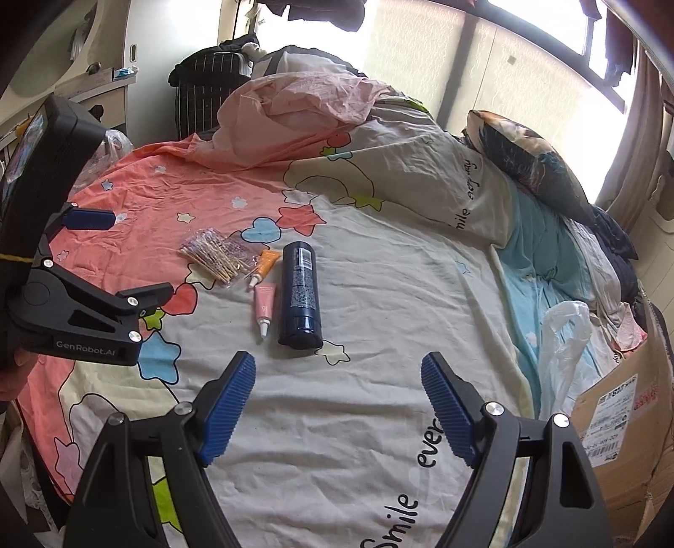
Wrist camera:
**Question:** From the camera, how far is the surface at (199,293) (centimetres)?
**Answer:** 26.9

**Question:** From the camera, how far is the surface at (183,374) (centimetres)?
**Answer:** 20.4

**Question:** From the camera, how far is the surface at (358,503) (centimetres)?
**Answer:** 15.4

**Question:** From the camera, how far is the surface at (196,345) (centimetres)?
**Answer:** 22.6

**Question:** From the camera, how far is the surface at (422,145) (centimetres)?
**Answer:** 42.9

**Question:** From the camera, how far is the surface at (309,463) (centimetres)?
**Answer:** 17.5

